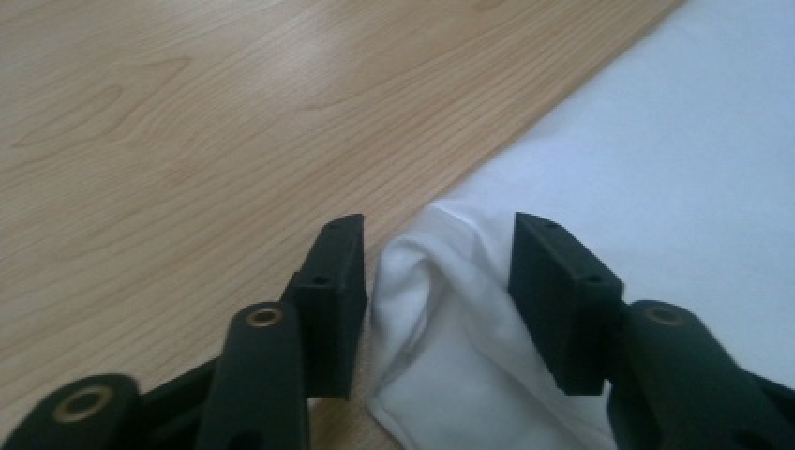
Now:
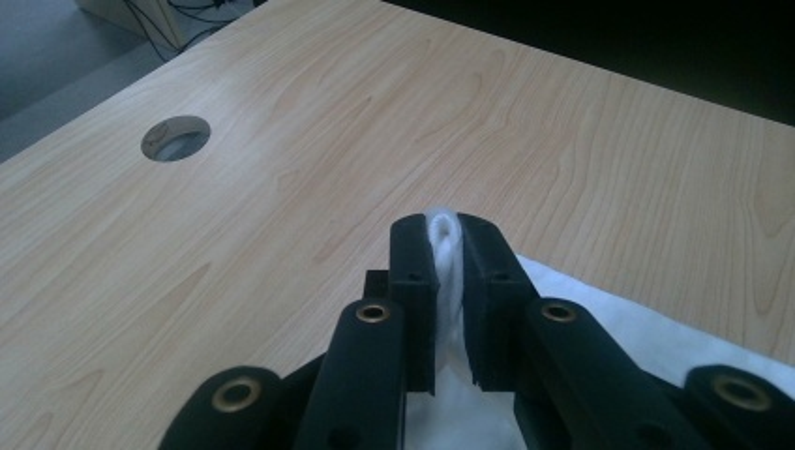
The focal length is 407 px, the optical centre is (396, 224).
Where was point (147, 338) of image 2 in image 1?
[248, 39]
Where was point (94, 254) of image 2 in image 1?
out of view
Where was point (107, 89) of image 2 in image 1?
out of view
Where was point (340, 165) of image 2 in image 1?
out of view
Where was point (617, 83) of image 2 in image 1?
out of view
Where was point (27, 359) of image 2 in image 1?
[98, 29]
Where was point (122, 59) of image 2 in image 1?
out of view
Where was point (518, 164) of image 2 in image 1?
out of view
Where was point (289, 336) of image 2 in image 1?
[437, 74]
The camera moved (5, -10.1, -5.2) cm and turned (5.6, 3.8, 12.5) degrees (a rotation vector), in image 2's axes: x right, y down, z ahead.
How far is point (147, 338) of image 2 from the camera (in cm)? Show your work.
Match in image 1: (248, 39)
Lens distortion: small
Corrected for the turn = (248, 39) rotated by (-5.6, -3.8, -12.5) degrees = (190, 119)
Disparity in y = 119 - 338 = -219 px
Pixels from centre = 119 - 224 = -105 px
Depth = (focal length * move down - pixels from centre * move ahead) / disparity = (407 * (-10.1) - (-105) * (-5.2)) / (-219) = (-4110.7 - 546) / (-219) = -4656.7 / (-219) = 21.3 cm
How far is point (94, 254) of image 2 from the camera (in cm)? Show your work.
Match in image 1: out of view, so can't triangulate
Depth by eye ~ 24.0 cm
